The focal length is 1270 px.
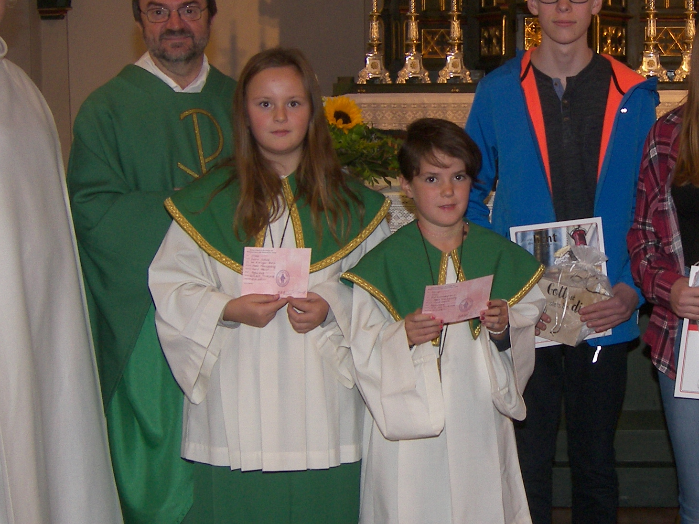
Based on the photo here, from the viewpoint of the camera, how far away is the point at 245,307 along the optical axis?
2985mm

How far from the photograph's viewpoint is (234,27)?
10.8 m

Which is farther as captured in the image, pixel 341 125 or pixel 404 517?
pixel 341 125

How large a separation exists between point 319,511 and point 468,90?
13.6 feet

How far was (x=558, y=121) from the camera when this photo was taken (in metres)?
3.28

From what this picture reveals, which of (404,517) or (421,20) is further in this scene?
(421,20)

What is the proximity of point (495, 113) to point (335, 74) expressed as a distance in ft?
26.2

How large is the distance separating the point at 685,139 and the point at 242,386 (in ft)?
3.96

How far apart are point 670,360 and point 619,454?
4.62ft

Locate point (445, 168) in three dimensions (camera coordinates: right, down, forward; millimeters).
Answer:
(224, -218, 2942)

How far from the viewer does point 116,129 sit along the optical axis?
346 centimetres

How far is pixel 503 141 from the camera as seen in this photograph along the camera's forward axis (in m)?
3.31

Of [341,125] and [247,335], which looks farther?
[341,125]

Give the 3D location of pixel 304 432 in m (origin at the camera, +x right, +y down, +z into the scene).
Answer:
(-0.10, 0.41, 3.06)

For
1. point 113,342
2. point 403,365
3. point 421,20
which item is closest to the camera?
point 403,365

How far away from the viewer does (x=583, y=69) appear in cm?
329

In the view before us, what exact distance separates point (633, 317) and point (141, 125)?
4.57 feet

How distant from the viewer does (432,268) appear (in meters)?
3.00

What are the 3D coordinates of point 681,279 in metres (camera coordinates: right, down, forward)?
(0.79, 0.04, 2.95)

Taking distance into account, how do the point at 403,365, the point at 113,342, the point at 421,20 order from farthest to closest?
the point at 421,20 > the point at 113,342 > the point at 403,365

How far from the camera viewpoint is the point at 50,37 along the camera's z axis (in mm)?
9766

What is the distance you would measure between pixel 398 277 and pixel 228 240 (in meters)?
0.43

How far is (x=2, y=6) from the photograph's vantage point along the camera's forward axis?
3.26 metres
